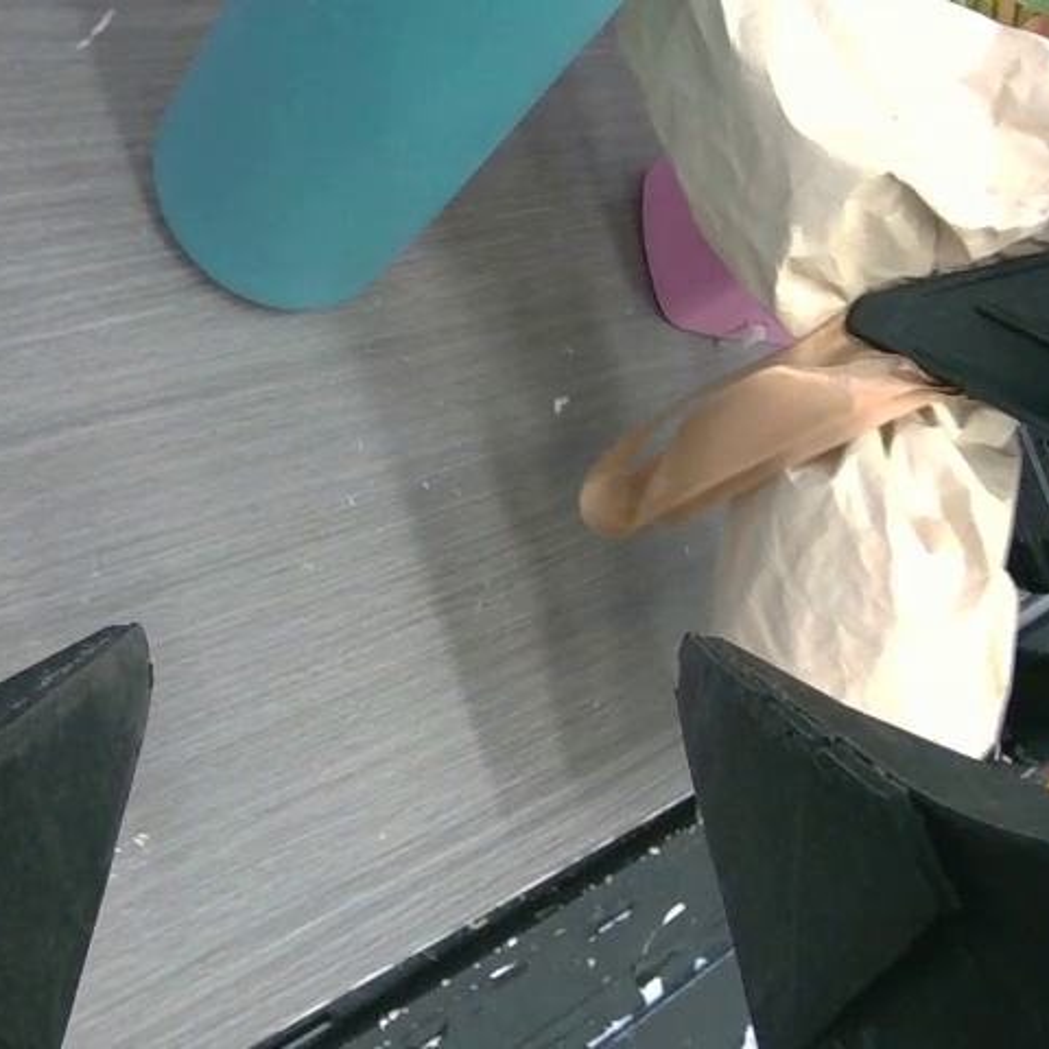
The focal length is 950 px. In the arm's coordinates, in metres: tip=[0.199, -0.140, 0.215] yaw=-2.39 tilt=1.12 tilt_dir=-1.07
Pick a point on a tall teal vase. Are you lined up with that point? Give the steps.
Tall teal vase: at (352, 99)
Going straight down, the gripper lands at: (139, 678)
Offset right in the picture ≈ 0.020 m
Offset up in the picture ≈ 0.149 m
Picture right, in the arm's axes = (cos(yaw), sin(yaw)) = (cos(-2.39), sin(-2.39)) = (-0.731, -0.683)
Picture up, in the arm's axes = (-sin(yaw), cos(yaw)) = (0.683, -0.731)
Move = offset right × picture right + offset up × picture up = 0.020 × (-0.731, -0.683) + 0.149 × (0.683, -0.731) = (0.087, -0.123) m
New position = tip + move = (0.199, -0.140) + (0.087, -0.123) = (0.286, -0.263) m
Distance to move = √(0.087² + (-0.123)²) = 0.151 m
Lined up (within 0.02 m)? 0.151 ≥ 0.02, so no
